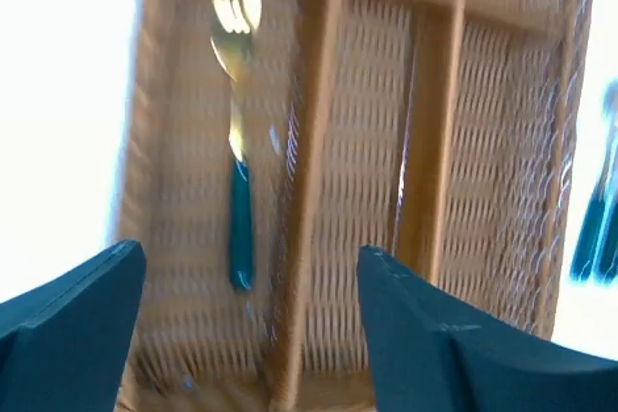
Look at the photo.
Looking at the image, does the brown wicker tray near <417, 79> sit to the right of the end effector? (Y/N)
Answer: Y
What's the z-distance of the green-handled utensil near <236, 1> from the camera? Tell me briefly.
Answer: The green-handled utensil near <236, 1> sits 31.0 centimeters from the camera.
For the next grasp on the green-handled utensil near <236, 1>, shift left or shift right? Answer in a sentence.
Answer: The lateral correction needed for the green-handled utensil near <236, 1> is to the left.
how far do I still have to push forward to be even with the dark green cutlery handle near <242, 248>
Answer in a sentence.
Answer: The forward offset of the dark green cutlery handle near <242, 248> from the gripper's fingertips along the gripper's pointing direction is 9.4 centimeters.
How much distance separates the camera from the brown wicker tray near <417, 79>? Answer in a sentence.
Answer: The camera sees the brown wicker tray near <417, 79> at a depth of 34.3 centimeters.
What lateral offset separates the dark green cutlery handle near <242, 248> from the gripper's fingertips? Answer in a sentence.
Answer: The off-center distance of the dark green cutlery handle near <242, 248> from the gripper centerline is 1.0 centimeters left.
